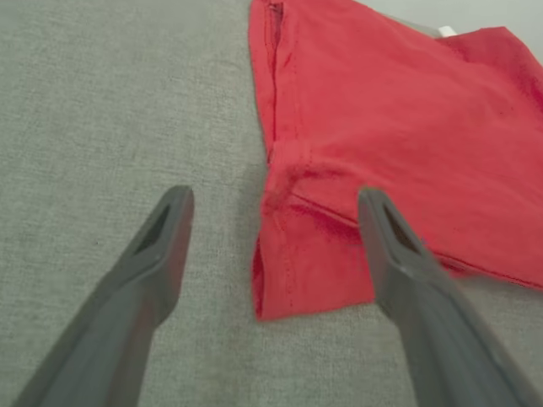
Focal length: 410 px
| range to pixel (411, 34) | 35.4 centimetres. |
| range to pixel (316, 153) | 18.2 centimetres. |
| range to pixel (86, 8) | 24.9 centimetres. |
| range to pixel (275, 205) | 17.1 centimetres. |
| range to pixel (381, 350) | 17.8 centimetres. |
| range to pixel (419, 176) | 21.9 centimetres. |
